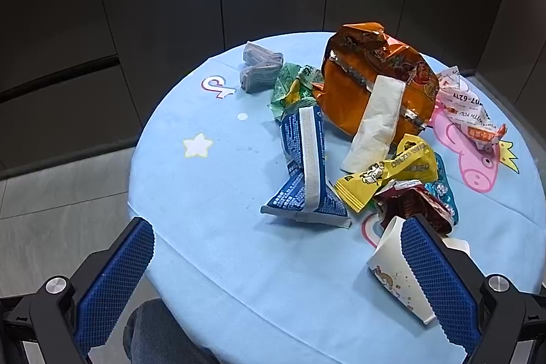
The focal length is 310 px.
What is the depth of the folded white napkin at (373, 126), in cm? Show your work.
Real span ≈ 4.2 cm
Endpoints: (360, 121), (394, 135)
Span in pixels = sqrt((394 - 360)^2 + (135 - 121)^2) = 37 px
Distance from the camera = focal length * real span / span in pixels = 310 * 4.2 / 37 = 35.2 cm
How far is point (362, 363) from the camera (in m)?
0.197
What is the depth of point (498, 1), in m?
1.154
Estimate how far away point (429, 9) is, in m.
1.077
